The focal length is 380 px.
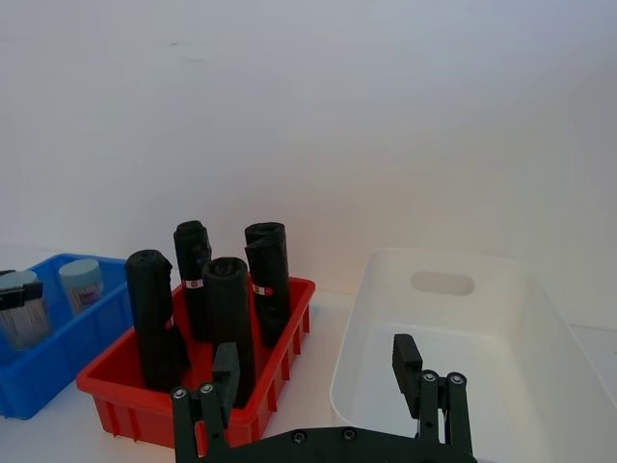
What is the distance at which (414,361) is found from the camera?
0.489 feet

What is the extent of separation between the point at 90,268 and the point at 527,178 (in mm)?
595

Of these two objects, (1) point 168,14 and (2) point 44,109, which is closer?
(1) point 168,14

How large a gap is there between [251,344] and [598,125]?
18.14 inches

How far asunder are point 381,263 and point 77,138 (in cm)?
55.4

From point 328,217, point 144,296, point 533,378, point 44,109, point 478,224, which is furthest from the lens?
point 44,109

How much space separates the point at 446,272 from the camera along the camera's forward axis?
491mm

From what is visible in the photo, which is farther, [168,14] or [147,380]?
[168,14]

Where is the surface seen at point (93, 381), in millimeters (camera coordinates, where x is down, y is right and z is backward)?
(137, -195, -343)

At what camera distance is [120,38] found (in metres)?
0.561

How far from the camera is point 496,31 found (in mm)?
428

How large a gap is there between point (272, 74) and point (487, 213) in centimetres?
34.7

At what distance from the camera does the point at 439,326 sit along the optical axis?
1.676 ft

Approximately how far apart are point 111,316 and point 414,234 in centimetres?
42.5

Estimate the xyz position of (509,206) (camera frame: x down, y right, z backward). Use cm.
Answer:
(-3.3, 26.5, -49.6)

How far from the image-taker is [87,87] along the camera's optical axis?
607 mm

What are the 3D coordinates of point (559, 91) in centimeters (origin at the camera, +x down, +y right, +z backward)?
(-16.2, 29.0, -43.2)

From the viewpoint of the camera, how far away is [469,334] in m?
0.497

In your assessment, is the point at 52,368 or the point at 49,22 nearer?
the point at 52,368

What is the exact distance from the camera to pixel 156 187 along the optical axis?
644 mm

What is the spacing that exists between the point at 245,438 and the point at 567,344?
29.8 centimetres

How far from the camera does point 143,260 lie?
36.7cm

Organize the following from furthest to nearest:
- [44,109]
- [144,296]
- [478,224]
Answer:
[44,109] → [478,224] → [144,296]
